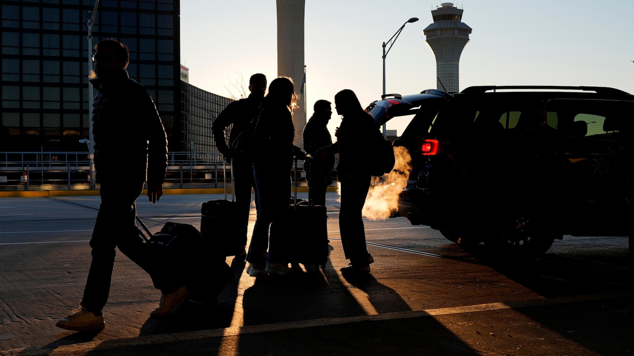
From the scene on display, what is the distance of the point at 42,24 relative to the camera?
53875 mm

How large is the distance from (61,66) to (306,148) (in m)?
50.5

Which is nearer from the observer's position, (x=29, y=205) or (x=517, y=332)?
(x=517, y=332)

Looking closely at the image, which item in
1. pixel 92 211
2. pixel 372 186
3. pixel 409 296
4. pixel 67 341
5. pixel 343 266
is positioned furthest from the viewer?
pixel 92 211

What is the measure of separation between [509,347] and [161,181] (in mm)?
2318

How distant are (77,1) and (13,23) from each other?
16.4 feet

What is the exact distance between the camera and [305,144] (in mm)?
8758

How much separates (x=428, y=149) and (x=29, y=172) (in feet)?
72.4

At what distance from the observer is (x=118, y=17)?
54.2m

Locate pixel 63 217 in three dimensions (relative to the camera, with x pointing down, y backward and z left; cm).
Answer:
(75, -1336, 481)

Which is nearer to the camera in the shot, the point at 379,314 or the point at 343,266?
the point at 379,314

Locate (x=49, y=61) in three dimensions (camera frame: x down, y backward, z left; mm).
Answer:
(-8984, -54281, 20607)

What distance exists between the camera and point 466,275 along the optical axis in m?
6.29

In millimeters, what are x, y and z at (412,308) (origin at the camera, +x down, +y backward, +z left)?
(905, -4871, -658)

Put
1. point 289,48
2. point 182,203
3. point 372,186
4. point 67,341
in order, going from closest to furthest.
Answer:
point 67,341 < point 372,186 < point 182,203 < point 289,48

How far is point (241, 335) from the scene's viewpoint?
4.09 metres

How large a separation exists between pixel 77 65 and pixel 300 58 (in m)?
17.5

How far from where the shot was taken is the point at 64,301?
16.8 feet

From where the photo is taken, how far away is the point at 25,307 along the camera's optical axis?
4.86m

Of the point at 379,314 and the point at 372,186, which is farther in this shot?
the point at 372,186

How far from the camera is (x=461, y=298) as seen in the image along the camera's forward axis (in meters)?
5.23

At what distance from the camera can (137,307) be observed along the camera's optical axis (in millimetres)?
4918

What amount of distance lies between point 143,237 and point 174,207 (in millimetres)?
12199
